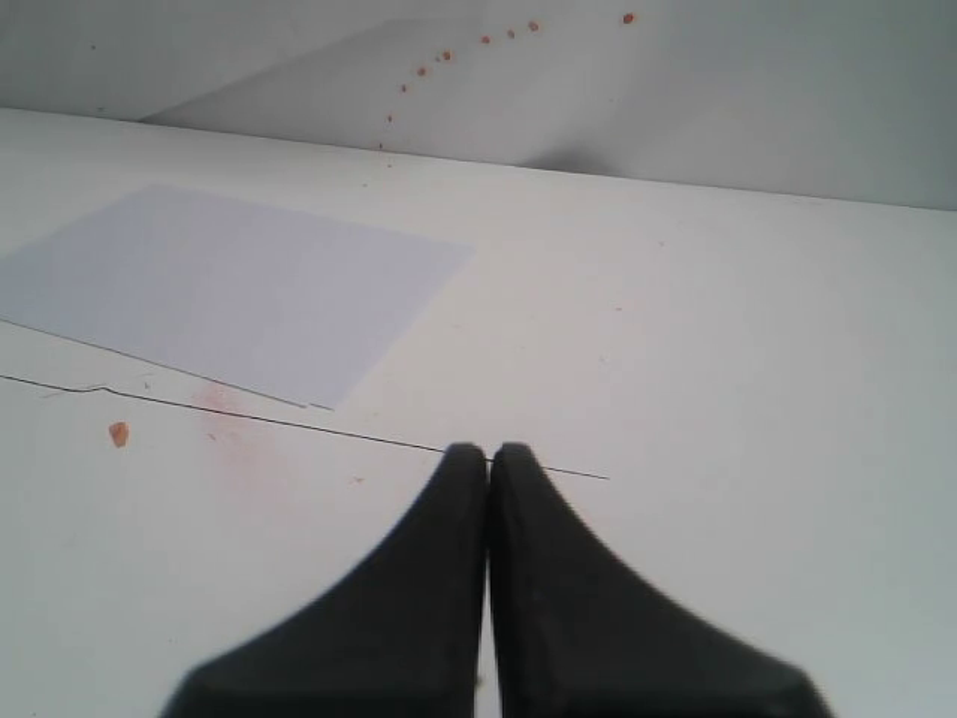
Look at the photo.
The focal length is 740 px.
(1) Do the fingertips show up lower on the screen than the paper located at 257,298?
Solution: Yes.
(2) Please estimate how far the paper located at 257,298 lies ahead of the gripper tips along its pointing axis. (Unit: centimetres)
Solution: 37.6 cm.
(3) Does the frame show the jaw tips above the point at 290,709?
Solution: Yes.
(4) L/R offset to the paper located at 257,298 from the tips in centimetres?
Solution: 14.5 cm to the left.
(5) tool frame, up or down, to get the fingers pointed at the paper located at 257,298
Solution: Down.
